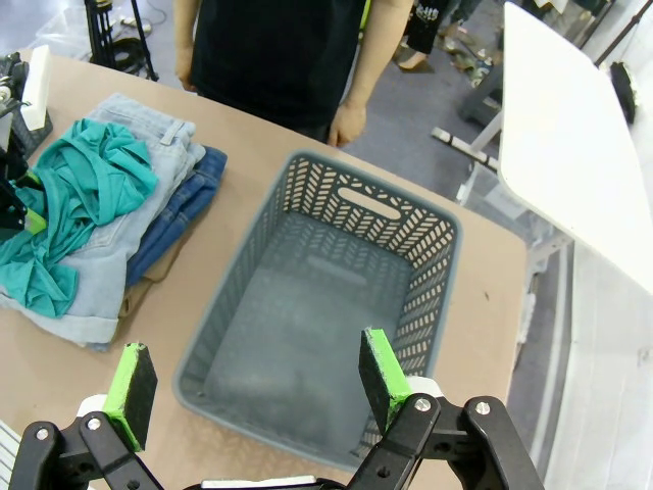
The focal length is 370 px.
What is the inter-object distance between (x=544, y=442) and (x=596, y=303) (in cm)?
69.8

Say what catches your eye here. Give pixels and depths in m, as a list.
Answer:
- crumpled teal-green shirt [71, 184]: 0.329 m

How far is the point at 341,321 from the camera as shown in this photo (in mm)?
466

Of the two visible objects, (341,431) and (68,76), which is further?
(68,76)

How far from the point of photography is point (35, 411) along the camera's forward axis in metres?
0.329

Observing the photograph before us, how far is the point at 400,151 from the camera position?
181.3 centimetres

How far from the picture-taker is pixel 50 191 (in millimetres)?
312

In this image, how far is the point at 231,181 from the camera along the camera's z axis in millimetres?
519

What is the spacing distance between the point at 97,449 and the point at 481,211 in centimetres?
179.7

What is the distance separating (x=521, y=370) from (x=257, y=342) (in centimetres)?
149.0

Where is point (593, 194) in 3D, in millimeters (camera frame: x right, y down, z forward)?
(656, -143, 734)

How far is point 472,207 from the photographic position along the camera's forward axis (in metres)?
1.658

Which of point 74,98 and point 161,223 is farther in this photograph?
point 74,98

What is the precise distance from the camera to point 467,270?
0.542 metres

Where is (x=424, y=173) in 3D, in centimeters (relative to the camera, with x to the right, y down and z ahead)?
(49.7, -40.0, 178.9)

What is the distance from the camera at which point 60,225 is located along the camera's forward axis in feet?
1.044

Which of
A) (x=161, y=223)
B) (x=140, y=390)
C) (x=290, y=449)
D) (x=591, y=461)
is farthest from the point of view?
(x=591, y=461)
